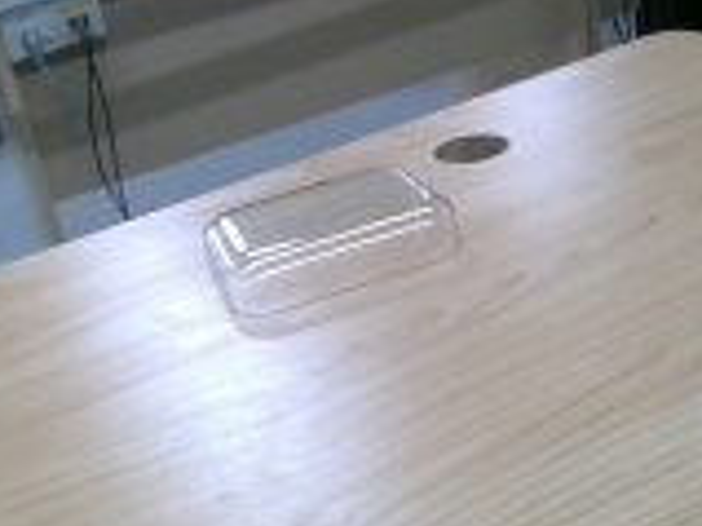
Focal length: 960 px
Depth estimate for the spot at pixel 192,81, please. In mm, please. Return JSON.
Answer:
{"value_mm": 1436}
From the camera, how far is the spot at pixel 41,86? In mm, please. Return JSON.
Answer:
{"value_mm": 1346}
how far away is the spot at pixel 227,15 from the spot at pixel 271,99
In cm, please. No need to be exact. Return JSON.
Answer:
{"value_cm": 16}
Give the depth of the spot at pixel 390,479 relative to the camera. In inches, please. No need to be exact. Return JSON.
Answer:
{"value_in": 15}
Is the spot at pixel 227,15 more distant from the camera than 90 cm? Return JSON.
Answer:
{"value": true}
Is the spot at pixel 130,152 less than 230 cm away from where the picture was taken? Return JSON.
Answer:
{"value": true}
